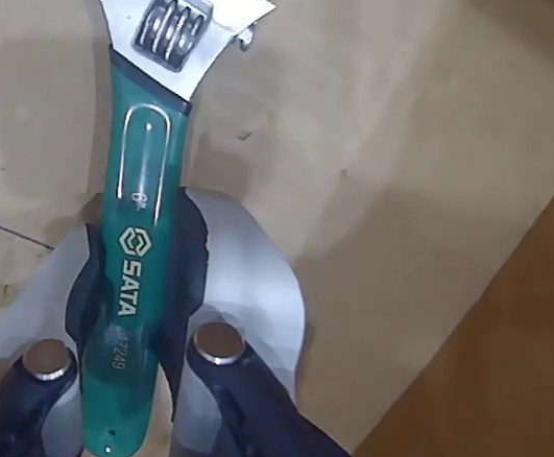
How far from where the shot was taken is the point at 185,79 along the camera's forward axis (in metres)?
0.100

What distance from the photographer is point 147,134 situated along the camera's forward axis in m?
0.101

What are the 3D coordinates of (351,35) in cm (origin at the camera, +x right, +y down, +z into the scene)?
(1.6, -4.5, 12.7)

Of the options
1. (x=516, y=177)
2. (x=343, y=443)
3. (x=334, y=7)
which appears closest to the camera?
(x=334, y=7)

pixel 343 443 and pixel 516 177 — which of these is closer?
pixel 516 177

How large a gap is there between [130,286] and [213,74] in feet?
0.179

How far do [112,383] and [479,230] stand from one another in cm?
11.0

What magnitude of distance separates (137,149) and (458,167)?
89 millimetres

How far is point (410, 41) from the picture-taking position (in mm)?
132

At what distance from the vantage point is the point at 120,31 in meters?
0.095

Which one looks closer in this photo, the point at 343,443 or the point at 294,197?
the point at 294,197

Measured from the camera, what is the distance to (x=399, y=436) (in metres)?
0.166

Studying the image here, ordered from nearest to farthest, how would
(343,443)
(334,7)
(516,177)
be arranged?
1. (334,7)
2. (516,177)
3. (343,443)

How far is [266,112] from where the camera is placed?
0.128 metres

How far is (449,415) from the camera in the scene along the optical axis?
15.6 centimetres

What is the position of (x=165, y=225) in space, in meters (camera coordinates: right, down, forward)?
(-0.026, 0.000, 0.110)

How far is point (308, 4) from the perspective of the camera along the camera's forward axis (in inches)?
4.78

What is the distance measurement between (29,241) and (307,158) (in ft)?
0.249

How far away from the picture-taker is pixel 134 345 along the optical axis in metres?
0.117

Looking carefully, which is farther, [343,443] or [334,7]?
[343,443]

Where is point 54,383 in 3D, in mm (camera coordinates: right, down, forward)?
(-36, 26, 75)

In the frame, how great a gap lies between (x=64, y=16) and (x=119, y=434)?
0.105m

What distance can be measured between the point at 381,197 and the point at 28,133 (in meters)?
0.094
